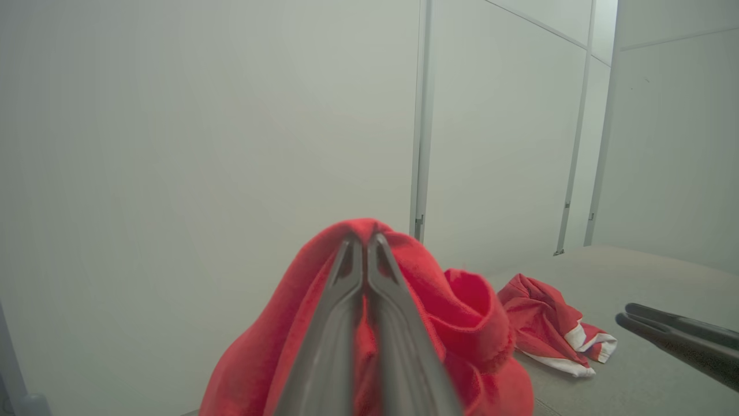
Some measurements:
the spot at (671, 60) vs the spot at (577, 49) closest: the spot at (671, 60)
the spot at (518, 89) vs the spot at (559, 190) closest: the spot at (518, 89)
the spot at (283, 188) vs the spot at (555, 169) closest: the spot at (283, 188)
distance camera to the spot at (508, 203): 4.0 feet
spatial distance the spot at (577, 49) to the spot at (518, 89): 1.6 feet
